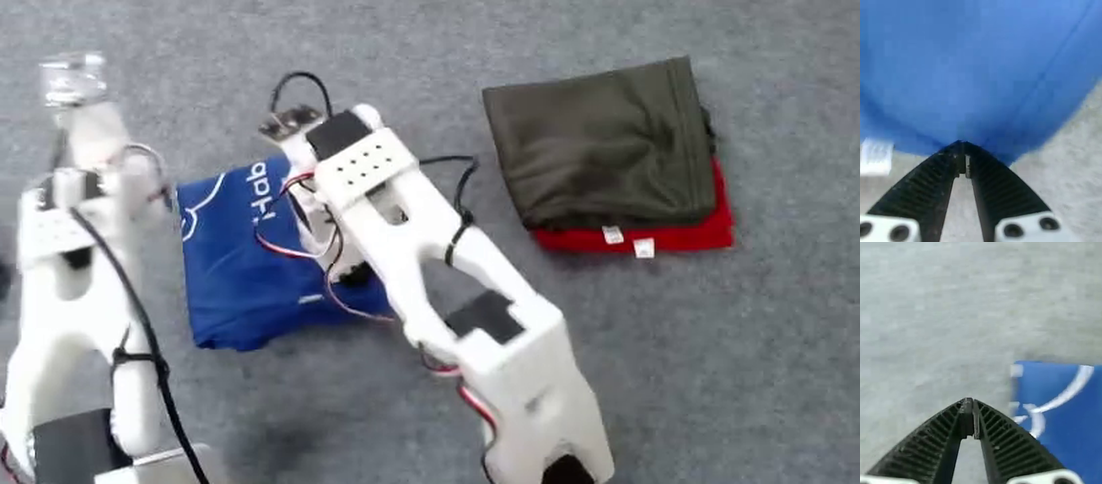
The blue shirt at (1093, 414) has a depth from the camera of 6.7 in.
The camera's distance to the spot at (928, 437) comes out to 3.9 in.
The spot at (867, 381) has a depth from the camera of 7.2 in.
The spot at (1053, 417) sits 6.7 in from the camera.
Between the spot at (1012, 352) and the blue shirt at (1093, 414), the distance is 2.7 in.
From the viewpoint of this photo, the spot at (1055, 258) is 7.3 in away.
